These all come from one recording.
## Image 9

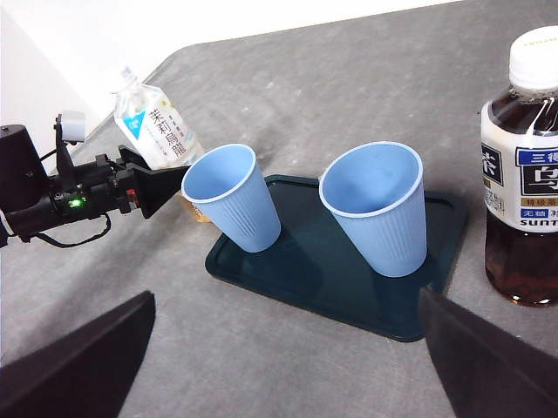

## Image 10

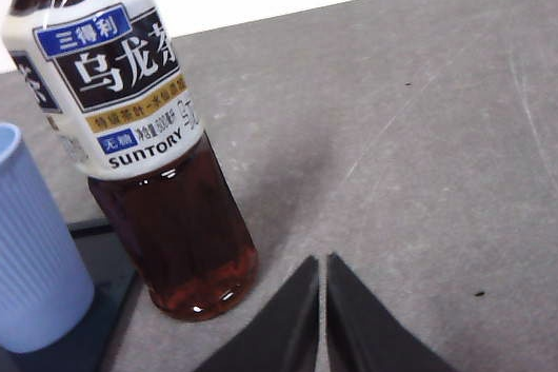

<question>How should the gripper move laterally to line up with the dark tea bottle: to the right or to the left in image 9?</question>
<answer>right</answer>
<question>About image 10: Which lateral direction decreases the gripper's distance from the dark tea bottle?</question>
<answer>left</answer>
